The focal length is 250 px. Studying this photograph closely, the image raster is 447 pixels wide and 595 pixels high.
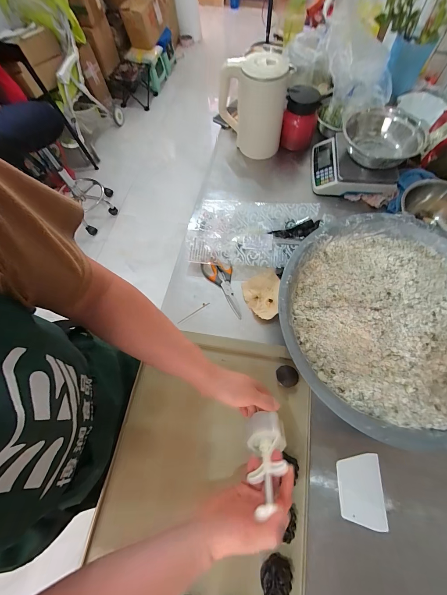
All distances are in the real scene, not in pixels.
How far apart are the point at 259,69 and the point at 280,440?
908 mm

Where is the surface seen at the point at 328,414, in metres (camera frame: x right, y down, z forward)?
(0.285, 0.315, 0.660)

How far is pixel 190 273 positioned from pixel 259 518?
0.522m

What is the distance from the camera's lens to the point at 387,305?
518 mm

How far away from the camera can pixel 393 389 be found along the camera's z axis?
0.457 meters

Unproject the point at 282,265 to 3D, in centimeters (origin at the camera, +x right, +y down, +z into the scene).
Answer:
(15.5, -8.4, 63.3)

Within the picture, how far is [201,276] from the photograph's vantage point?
684 mm

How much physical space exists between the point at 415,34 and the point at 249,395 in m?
1.177

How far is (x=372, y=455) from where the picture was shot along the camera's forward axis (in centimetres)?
49.7

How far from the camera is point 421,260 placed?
21.73 inches

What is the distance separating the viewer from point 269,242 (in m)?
0.654

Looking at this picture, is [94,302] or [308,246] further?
[308,246]

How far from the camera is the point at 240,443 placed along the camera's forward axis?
516mm

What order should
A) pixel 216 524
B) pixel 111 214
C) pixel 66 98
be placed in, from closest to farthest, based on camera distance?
pixel 216 524
pixel 111 214
pixel 66 98

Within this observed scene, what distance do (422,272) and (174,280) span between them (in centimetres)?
60.2

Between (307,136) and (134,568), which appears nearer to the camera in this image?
(134,568)

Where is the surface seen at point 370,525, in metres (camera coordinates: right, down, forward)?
(0.279, 0.428, 0.457)

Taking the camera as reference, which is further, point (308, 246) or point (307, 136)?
point (307, 136)

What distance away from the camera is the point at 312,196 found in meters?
0.786

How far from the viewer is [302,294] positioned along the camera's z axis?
57.8 cm

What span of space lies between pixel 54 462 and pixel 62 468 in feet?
0.122

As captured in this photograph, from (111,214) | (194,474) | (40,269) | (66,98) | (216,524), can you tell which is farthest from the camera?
(66,98)

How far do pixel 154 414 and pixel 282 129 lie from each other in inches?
36.68
